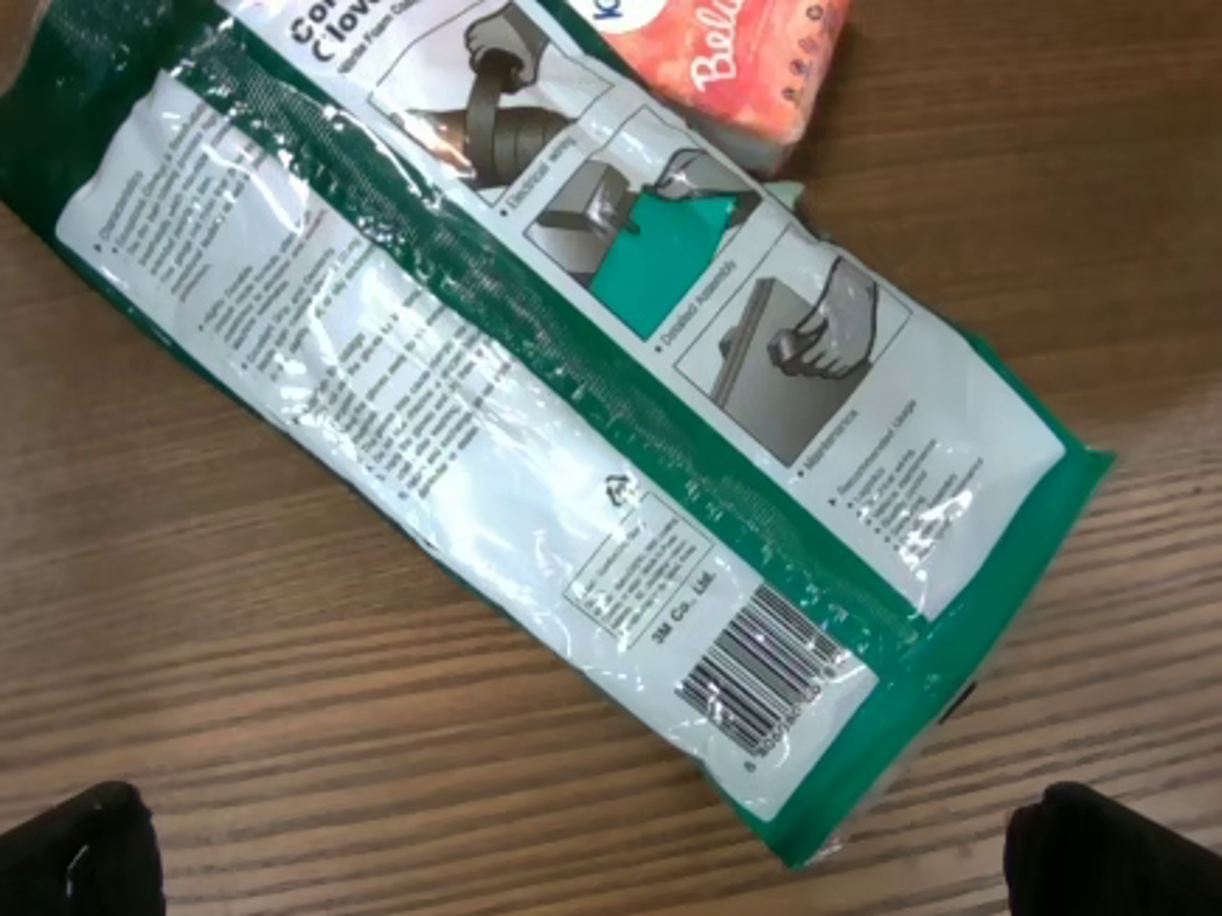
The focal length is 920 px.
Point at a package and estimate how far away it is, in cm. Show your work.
Position in the image: (748, 481)
Endpoints: (377, 504), (687, 129)
Size in pixels = sqrt((687 - 377)^2 + (504 - 129)^2) = 487 px
Actual size ≈ 12.0 cm
Distance from the camera = focal length * actual size / size in pixels = 920 * 12.0 / 487 = 22.7 cm
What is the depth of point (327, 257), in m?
0.22
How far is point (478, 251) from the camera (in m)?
0.21
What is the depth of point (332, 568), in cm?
25.0
